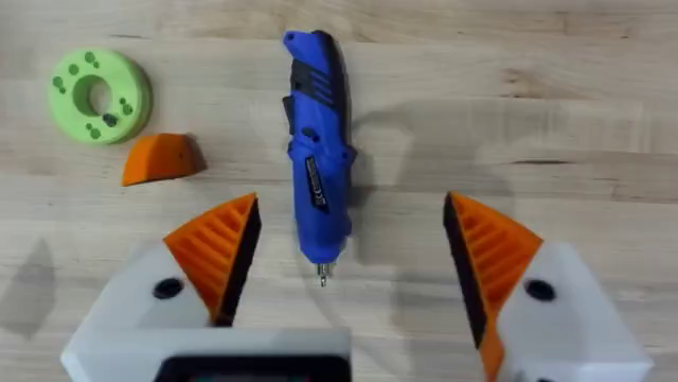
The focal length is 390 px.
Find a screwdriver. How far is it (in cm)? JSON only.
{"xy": [320, 159], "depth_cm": 32.9}
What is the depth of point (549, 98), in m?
0.35
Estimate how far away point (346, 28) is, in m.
0.36
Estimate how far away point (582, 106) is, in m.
0.35
